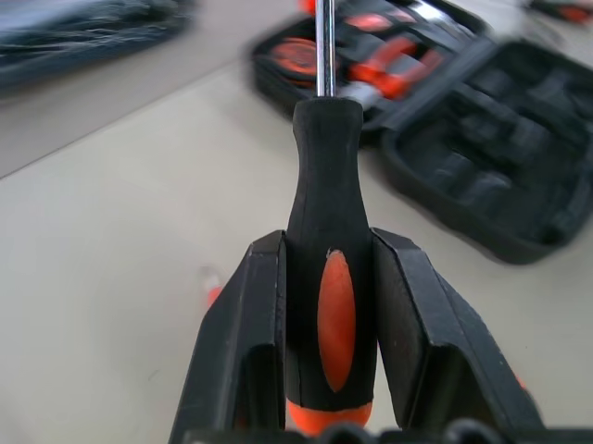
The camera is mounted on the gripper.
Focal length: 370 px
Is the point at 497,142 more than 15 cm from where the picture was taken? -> Yes.
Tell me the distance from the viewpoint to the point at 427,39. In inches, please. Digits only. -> 13.8
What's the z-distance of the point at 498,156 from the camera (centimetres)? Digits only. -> 27.7
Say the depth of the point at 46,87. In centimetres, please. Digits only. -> 29.4
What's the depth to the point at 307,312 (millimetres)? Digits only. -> 80
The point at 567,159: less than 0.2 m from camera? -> No.
